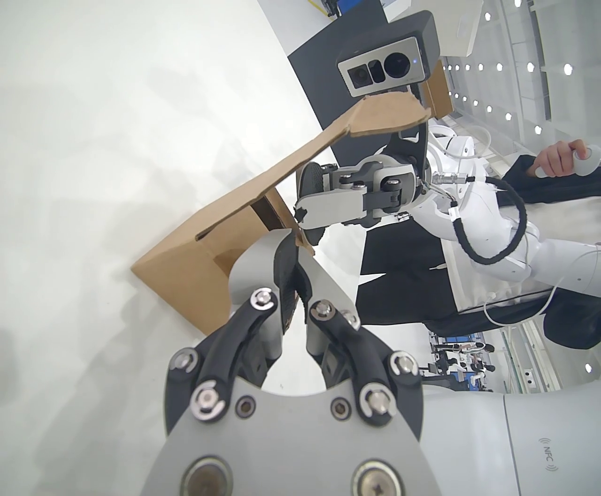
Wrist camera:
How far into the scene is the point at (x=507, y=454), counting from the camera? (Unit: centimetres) 24.6
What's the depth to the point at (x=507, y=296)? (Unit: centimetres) 54.4
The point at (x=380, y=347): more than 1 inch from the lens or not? yes
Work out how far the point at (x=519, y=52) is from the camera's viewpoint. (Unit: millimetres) 3786
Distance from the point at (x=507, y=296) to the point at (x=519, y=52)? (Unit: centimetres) 651.9
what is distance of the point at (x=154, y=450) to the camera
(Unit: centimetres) 13.2
